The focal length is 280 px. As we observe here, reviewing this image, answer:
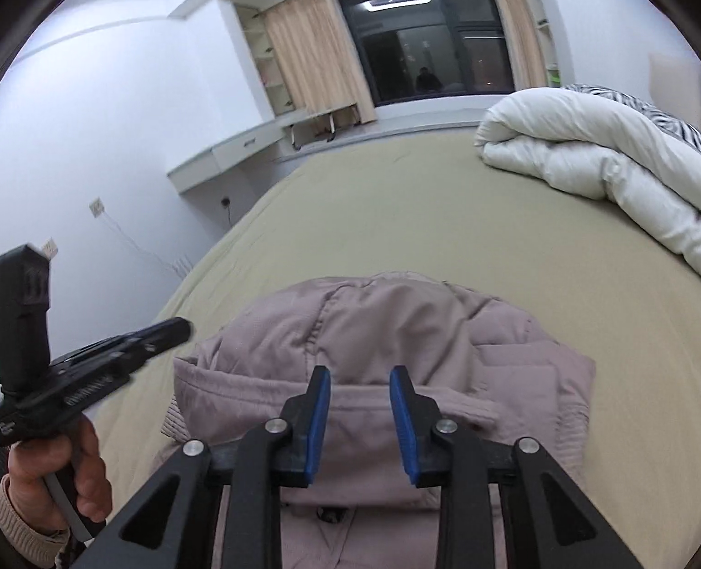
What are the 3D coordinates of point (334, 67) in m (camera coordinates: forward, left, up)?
(2.074, 0.166, 2.078)

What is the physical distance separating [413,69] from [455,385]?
2964 mm

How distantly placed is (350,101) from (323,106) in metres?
0.281

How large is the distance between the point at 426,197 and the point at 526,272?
0.339 meters

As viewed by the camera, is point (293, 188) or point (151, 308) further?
point (151, 308)

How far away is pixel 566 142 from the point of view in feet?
1.492

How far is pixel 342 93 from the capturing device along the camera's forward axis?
7.322 ft

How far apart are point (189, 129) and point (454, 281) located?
2.121m

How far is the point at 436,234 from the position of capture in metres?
0.494

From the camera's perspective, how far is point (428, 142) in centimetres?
105.1

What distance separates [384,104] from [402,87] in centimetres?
26.1

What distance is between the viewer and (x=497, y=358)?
220mm

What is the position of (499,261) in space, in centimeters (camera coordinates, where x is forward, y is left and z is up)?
(39.3, -23.2, 3.8)

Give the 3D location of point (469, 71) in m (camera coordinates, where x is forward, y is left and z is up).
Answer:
(1.967, -1.133, 2.117)

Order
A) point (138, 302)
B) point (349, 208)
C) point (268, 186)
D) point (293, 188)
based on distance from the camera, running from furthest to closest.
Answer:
point (268, 186) → point (138, 302) → point (293, 188) → point (349, 208)

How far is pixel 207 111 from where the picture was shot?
168.8cm

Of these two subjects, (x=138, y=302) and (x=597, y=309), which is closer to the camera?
(x=597, y=309)

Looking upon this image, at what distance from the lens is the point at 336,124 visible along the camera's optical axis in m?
2.351

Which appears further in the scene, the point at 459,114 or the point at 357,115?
the point at 357,115

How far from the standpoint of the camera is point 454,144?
96.0 cm

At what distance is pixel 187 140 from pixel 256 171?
26.93 inches

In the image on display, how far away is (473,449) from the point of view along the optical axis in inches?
2.34

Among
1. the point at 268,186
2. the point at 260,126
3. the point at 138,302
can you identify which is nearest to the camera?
the point at 138,302
